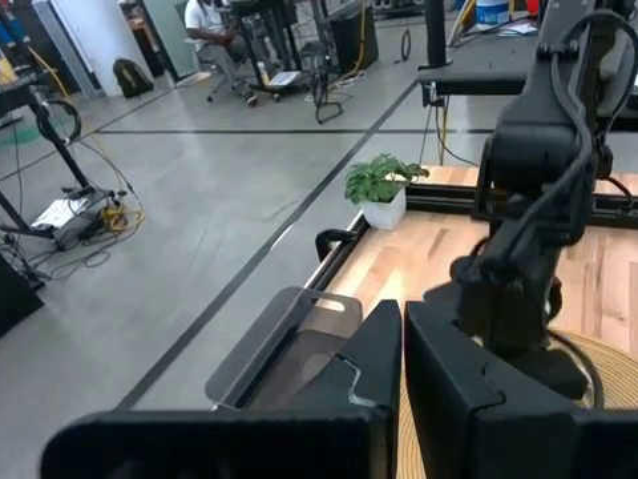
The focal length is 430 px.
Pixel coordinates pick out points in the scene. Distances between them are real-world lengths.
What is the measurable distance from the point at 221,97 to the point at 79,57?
5.803ft

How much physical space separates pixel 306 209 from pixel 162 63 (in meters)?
3.972

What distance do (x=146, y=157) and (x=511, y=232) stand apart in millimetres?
4044

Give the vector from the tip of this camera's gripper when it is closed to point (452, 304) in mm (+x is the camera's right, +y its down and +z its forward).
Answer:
(92, 34, 245)

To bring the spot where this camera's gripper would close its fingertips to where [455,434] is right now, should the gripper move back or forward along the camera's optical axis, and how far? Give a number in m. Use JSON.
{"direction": "back", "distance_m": 0.046}

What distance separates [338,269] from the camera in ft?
2.507

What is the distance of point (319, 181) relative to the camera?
2803mm

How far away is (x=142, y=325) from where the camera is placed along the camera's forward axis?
83.35 inches

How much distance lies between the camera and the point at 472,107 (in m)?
3.152

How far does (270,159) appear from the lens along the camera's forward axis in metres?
3.287

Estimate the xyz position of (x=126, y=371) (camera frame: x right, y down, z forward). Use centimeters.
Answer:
(-80.8, 56.2, 189.9)

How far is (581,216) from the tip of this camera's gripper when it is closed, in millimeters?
252

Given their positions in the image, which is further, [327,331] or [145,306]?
[145,306]

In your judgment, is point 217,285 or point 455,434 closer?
point 455,434

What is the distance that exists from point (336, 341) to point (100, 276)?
231.4 centimetres

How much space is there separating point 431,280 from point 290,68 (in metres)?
4.226

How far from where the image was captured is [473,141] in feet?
8.895

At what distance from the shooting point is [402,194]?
0.809m

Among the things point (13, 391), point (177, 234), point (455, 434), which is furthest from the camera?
point (177, 234)

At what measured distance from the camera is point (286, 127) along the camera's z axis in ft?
12.303

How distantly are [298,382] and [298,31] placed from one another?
14.770 feet

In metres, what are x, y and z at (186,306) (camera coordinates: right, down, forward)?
(-0.629, 0.324, 2.138)

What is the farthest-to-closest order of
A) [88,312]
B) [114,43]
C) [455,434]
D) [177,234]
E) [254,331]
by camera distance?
[114,43], [177,234], [88,312], [254,331], [455,434]

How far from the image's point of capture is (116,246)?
2795mm

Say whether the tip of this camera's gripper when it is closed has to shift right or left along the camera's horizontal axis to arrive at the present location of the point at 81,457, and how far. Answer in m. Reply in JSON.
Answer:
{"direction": "left", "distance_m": 0.041}

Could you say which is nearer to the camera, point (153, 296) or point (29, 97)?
point (153, 296)

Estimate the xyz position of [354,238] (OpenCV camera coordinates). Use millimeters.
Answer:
(67, -1, 798)
